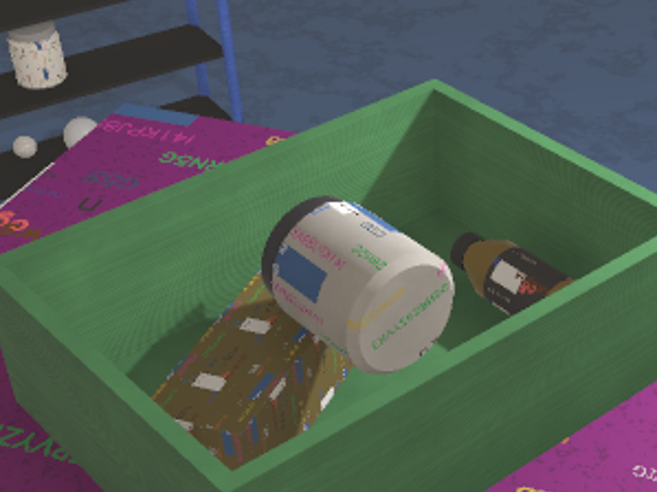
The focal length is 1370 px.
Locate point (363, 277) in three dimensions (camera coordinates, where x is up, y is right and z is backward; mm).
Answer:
(-20, 22, -860)

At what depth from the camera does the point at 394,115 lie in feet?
3.66

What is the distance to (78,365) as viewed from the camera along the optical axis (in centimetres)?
87.2

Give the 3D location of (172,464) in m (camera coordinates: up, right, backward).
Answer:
(-0.126, -0.089, -0.803)

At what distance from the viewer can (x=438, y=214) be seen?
1.19 m

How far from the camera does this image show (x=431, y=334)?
0.91m

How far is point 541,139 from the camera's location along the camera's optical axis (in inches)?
41.27

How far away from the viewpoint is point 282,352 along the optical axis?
936 mm

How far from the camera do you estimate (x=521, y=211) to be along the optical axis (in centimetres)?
109.4

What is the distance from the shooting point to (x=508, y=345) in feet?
2.80

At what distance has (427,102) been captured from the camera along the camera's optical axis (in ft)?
3.72
